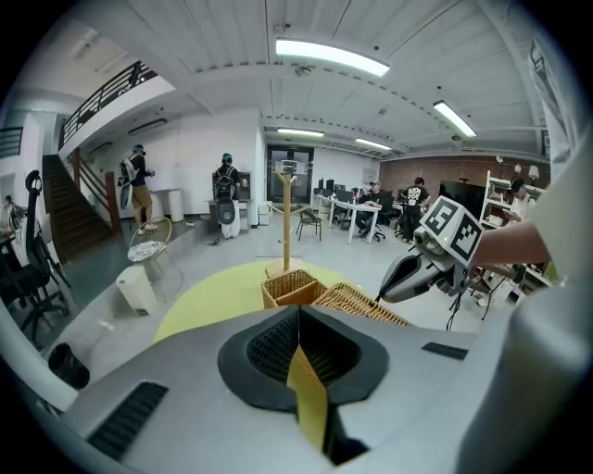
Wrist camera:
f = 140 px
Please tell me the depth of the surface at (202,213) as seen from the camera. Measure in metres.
Depth: 3.010 metres.

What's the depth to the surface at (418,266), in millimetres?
That's 179 millimetres.

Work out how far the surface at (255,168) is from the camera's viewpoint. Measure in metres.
I'd say 2.863 metres.

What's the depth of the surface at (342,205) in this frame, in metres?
Close to 2.891 metres.

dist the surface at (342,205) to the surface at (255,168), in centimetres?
Just about 207.2 centimetres.

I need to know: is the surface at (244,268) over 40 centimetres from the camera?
Yes.

